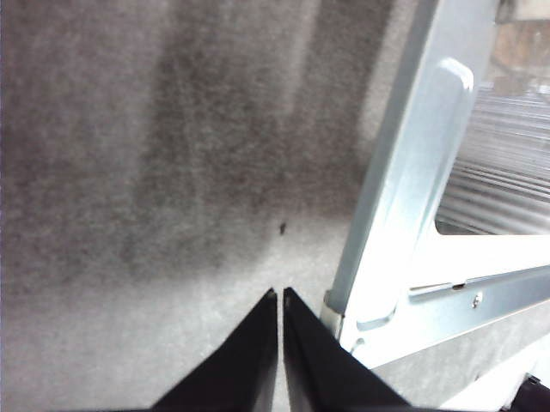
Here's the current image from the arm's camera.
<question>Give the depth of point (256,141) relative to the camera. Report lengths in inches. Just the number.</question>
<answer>4.8</answer>
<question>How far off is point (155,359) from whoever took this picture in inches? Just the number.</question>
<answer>4.9</answer>
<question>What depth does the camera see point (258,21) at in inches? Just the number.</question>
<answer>4.3</answer>
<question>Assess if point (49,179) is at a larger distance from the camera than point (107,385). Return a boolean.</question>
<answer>false</answer>
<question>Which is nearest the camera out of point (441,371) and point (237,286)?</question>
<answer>point (237,286)</answer>
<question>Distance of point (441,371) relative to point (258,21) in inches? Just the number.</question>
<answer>11.3</answer>
